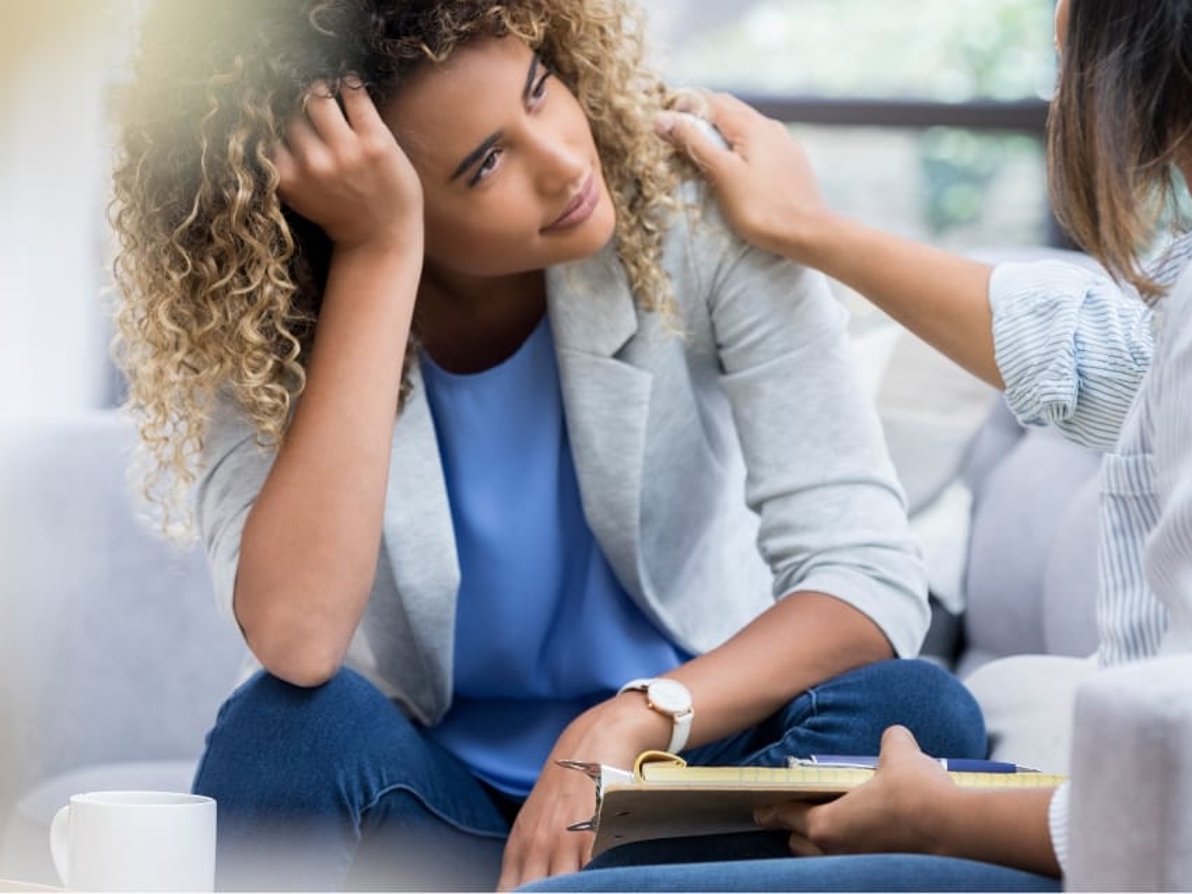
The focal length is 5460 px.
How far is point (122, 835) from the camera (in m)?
3.46
